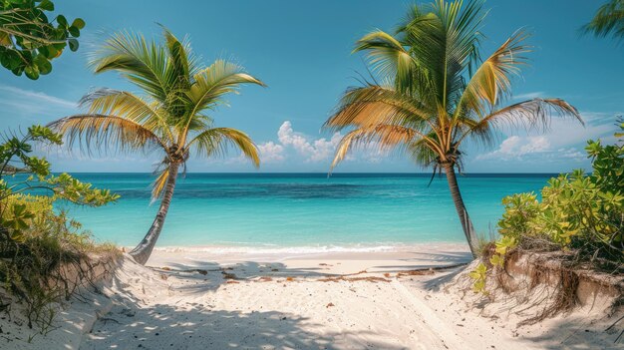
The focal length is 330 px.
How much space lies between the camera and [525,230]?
455cm

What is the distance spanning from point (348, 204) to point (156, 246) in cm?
1654

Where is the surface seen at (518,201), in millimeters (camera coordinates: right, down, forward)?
(2913, 379, 4629)

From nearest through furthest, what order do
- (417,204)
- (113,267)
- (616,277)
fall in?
(616,277), (113,267), (417,204)

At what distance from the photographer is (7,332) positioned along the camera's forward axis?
251 centimetres

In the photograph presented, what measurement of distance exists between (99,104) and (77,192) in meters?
4.02

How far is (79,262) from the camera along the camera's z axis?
3896 millimetres

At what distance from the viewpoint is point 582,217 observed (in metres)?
3.38

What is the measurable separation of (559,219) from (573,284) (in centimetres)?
66

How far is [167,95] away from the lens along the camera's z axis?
728 centimetres

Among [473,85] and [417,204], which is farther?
[417,204]

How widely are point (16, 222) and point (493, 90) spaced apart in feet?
24.7

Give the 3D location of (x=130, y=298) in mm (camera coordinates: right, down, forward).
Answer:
(-2456, 1669, 4438)

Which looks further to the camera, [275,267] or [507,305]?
[275,267]

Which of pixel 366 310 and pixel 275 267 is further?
pixel 275 267

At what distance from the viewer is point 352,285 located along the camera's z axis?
18.0 ft

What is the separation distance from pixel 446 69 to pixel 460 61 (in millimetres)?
427

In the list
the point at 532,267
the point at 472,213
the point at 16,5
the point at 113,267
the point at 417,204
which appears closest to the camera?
the point at 16,5

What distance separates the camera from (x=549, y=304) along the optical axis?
3.51 m

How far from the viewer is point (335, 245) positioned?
11.6 m

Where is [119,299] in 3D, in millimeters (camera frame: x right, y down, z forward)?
(-2481, 1602, 4227)

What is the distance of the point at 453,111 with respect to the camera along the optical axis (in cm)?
735

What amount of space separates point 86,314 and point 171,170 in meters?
4.53
